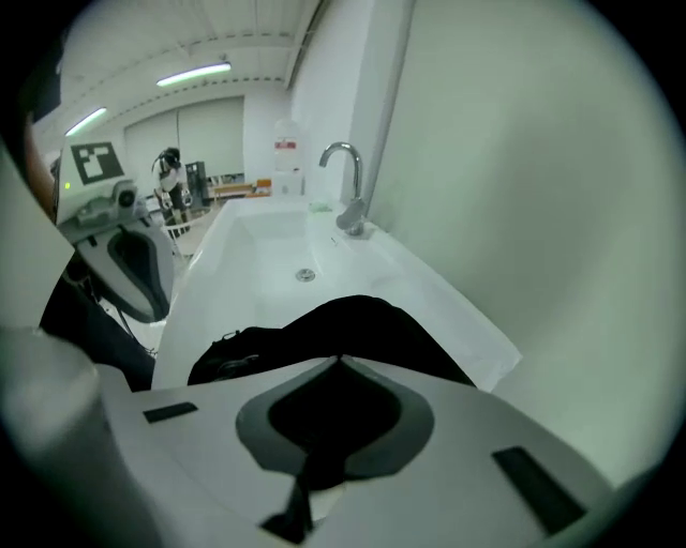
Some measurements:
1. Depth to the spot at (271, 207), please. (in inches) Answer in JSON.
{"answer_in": 26.5}
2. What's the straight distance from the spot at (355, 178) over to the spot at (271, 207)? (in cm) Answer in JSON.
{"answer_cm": 44.8}
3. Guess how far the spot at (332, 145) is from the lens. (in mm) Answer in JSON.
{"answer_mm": 383}
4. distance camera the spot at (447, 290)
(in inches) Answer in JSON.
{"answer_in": 11.3}
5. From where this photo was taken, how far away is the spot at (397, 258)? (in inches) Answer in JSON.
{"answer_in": 15.6}
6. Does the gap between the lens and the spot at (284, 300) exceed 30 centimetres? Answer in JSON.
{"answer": true}
